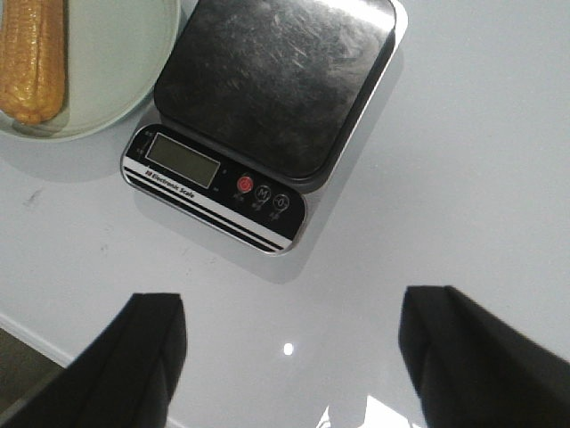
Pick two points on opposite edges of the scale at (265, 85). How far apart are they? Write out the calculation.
Actual size ≈ 14.2 cm
Edge pixels: (174, 47), (349, 137)
Size in the image = √((349 − 174)² + (137 − 47)²) = 197 px
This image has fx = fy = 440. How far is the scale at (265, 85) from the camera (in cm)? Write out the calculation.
Distance from the camera = focal length × actual size / size in the image = 440 × 14.2 / 197 = 31.7 cm
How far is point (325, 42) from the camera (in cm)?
30.5
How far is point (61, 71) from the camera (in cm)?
35.1
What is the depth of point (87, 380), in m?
0.078
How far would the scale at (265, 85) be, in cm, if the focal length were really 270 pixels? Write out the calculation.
Distance from the camera = focal length × actual size / size in the image = 270 × 14.2 / 197 = 19.5 cm
